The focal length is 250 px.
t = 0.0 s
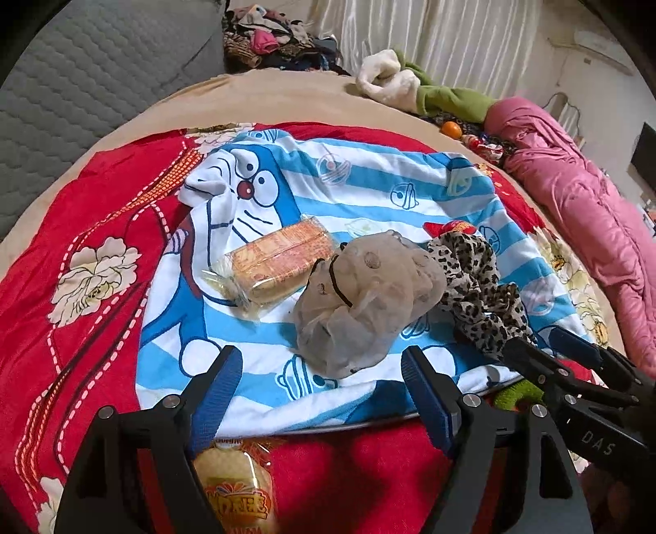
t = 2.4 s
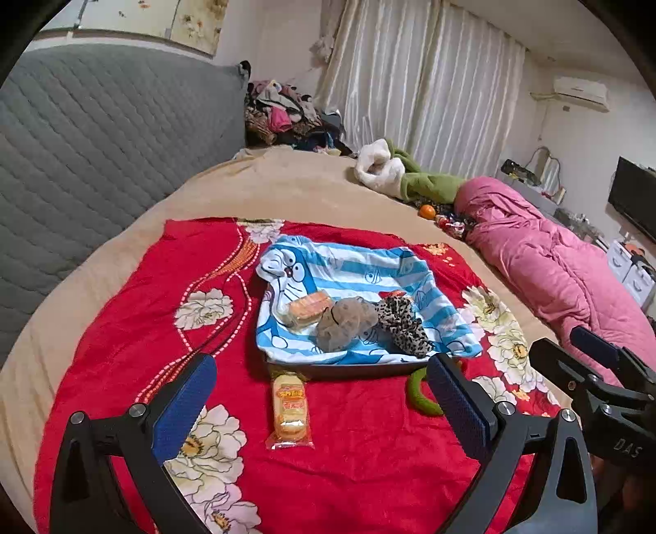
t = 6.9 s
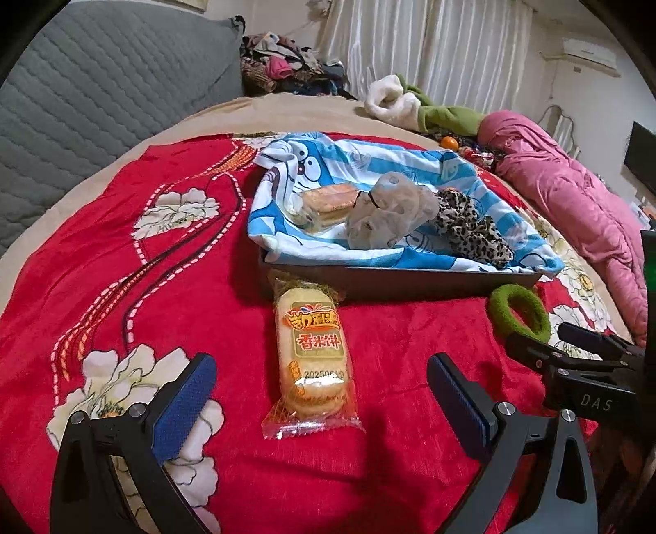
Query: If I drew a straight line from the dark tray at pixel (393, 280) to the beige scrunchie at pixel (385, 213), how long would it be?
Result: roughly 2.2 in
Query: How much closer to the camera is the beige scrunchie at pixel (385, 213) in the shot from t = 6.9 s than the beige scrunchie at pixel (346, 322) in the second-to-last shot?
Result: 5.4 in
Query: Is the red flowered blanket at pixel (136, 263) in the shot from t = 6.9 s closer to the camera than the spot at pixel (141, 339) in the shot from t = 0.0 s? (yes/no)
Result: no
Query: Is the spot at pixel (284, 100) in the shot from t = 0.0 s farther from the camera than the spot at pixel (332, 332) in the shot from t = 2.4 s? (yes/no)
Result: yes
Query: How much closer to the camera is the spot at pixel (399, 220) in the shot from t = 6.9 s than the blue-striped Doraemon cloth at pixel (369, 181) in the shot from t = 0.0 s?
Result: 2.0 in
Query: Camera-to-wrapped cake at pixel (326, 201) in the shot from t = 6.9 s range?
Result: roughly 9.3 in
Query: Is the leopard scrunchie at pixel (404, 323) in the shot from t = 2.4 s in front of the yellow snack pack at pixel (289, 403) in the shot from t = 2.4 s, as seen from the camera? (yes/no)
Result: no
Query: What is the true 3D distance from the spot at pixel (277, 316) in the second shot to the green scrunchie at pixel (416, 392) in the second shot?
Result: roughly 9.0 in
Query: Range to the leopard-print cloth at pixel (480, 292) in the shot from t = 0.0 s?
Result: roughly 5.9 in
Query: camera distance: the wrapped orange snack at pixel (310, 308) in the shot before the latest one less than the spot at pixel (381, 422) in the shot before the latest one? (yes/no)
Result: no
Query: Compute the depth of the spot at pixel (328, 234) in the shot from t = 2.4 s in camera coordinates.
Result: roughly 22.8 in
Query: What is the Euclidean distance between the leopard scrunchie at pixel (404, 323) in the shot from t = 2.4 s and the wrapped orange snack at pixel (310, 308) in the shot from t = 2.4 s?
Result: roughly 5.7 in
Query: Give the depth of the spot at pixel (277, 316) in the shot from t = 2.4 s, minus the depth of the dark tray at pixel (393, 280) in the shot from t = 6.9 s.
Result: 7.7 in
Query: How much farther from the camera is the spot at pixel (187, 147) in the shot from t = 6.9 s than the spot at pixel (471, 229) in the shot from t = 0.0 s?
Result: 7.7 in
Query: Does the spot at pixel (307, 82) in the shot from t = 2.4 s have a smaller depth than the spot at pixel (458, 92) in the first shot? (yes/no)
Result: no
